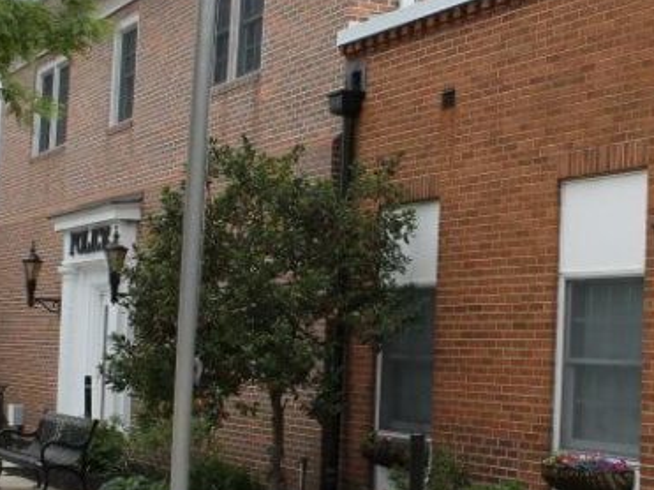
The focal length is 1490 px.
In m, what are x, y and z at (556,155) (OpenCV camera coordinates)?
(1.64, -0.64, 10.57)

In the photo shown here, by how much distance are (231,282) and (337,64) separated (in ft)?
10.0

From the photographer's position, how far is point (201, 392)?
1173cm

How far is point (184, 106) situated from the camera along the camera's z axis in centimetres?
1720

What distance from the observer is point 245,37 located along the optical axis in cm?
1606

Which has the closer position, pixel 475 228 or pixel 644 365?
pixel 644 365

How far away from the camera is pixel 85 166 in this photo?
20.4 metres

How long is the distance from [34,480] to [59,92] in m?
7.98

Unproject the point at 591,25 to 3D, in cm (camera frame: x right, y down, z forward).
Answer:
(185, -154, 1031)

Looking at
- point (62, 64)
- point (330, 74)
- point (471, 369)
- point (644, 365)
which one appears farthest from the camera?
point (62, 64)

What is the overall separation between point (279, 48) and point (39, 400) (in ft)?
28.8

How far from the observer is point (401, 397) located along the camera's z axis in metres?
12.7

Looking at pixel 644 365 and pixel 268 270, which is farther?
pixel 268 270

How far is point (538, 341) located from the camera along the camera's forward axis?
10686 mm

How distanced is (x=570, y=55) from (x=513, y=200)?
1.20m

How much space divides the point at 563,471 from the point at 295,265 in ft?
9.16

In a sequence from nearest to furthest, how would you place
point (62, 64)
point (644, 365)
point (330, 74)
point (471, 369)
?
point (644, 365) → point (471, 369) → point (330, 74) → point (62, 64)

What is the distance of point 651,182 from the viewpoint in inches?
381

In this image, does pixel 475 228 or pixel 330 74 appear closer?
pixel 475 228

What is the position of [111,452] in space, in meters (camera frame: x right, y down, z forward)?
(-2.18, 2.13, 15.66)

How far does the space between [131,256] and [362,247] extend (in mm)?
6869

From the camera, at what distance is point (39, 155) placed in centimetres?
2245

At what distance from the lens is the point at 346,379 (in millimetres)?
13088
